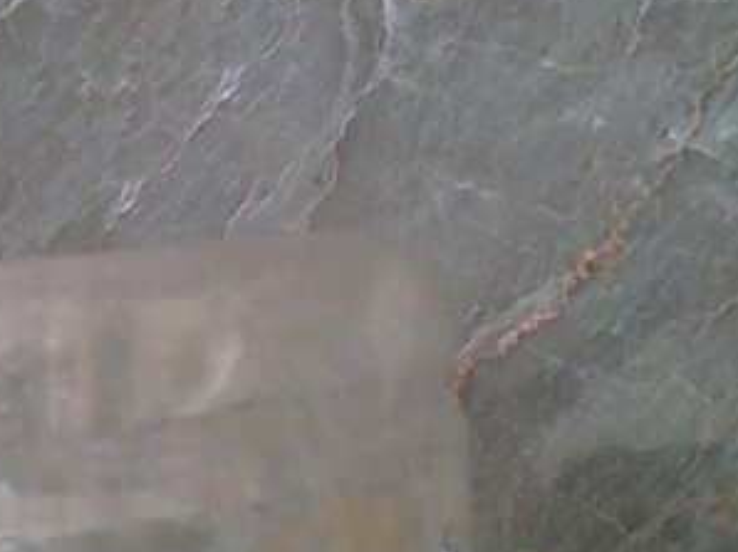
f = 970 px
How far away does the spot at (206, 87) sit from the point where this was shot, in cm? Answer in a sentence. I'd estimate 14.2 centimeters.
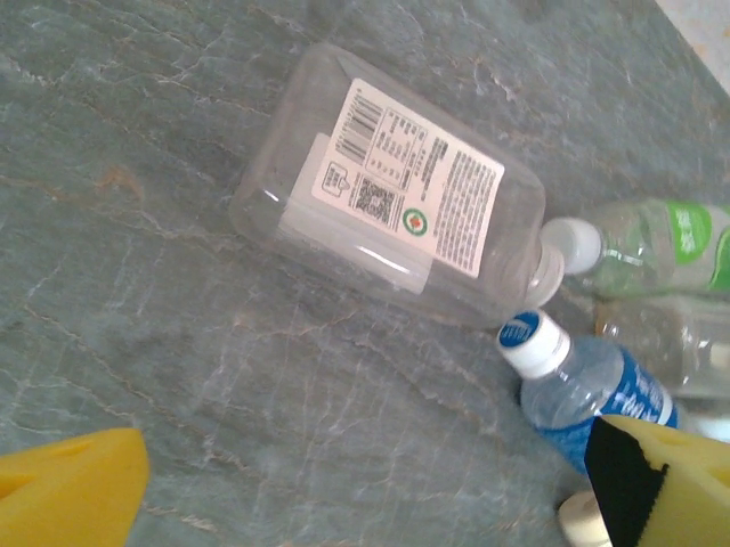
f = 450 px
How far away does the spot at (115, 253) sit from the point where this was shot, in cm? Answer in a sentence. I'd estimate 19.0 centimeters.
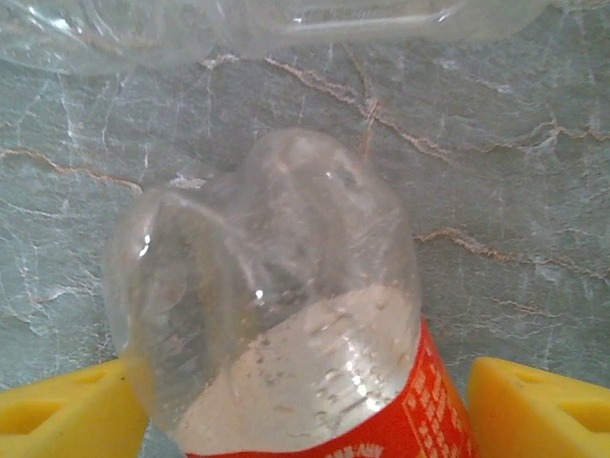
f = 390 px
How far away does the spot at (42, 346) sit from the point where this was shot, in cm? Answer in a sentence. I'd estimate 10.5 centimeters.
